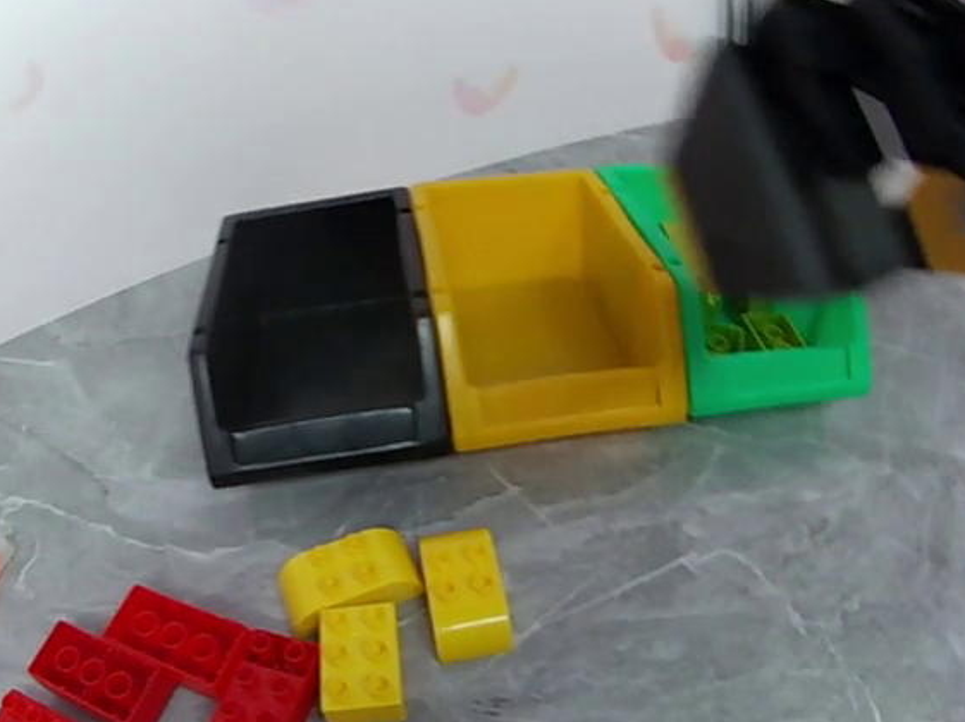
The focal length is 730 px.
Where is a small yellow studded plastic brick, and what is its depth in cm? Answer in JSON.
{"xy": [362, 568], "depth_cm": 31.2}
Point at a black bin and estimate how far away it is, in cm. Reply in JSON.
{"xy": [313, 365], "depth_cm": 44.3}
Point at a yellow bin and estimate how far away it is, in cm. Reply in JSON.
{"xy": [553, 303], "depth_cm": 45.5}
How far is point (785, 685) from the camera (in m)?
0.260
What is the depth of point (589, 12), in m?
0.552
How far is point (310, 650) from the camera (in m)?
0.289
